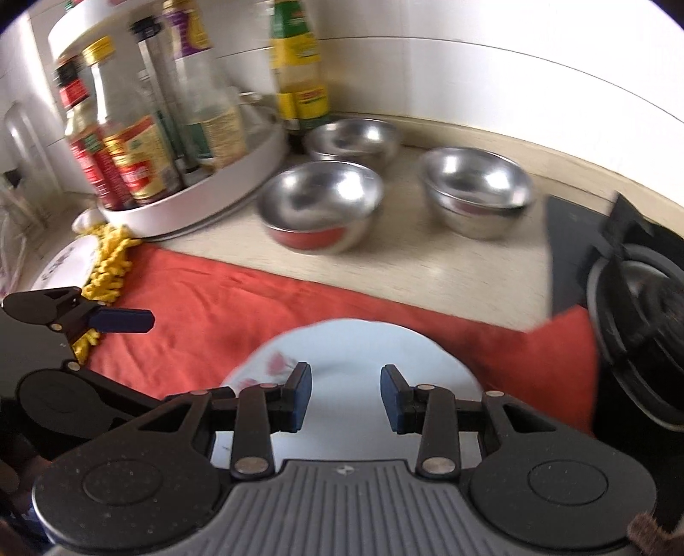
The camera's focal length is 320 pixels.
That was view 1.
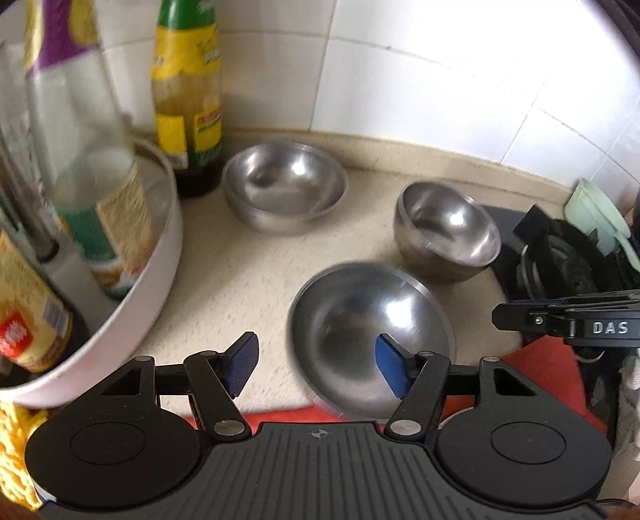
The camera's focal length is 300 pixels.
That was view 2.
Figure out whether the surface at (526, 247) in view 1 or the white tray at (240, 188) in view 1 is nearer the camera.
the surface at (526, 247) in view 1

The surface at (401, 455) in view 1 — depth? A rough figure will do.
~169mm

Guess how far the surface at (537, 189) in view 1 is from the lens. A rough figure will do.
~344mm

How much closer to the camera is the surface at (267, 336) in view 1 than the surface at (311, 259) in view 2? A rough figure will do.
37mm

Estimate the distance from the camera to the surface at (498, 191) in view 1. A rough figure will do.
~285mm

